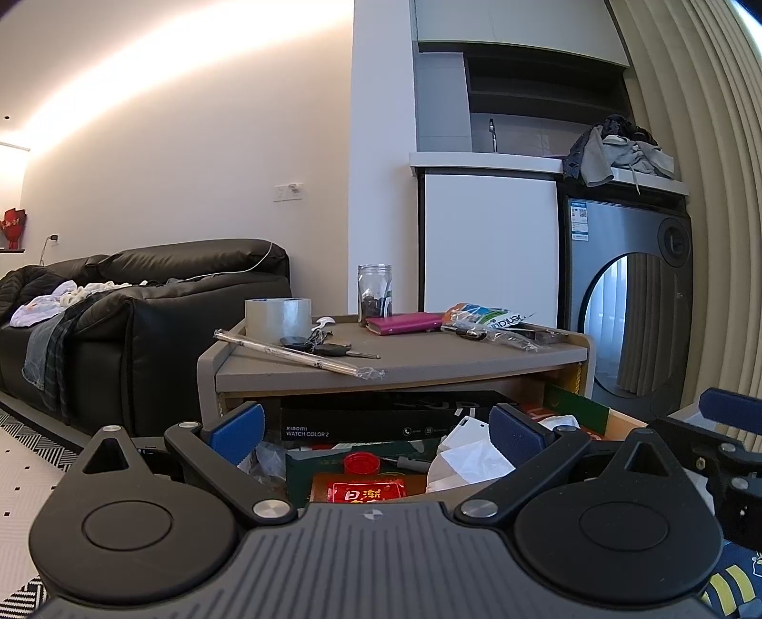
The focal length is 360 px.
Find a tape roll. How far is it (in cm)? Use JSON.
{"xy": [271, 319], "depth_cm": 44.0}
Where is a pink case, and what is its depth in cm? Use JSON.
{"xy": [422, 321], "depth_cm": 54.2}
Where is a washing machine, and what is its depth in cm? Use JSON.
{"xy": [628, 252], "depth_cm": 98.2}
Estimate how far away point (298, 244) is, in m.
1.83
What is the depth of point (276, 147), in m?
1.78
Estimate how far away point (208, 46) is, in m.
1.74
